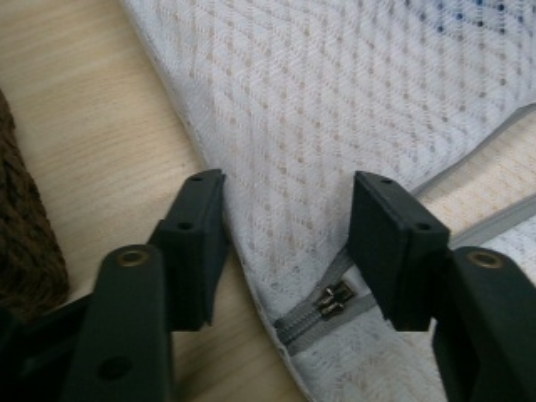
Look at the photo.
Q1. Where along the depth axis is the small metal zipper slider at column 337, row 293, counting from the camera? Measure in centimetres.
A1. 9.4 cm

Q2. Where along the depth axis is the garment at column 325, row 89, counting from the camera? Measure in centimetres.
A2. 11.8 cm

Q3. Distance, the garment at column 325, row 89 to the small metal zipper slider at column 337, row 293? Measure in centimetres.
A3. 6.5 cm

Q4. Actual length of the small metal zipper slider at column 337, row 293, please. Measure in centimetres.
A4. 1.0 cm

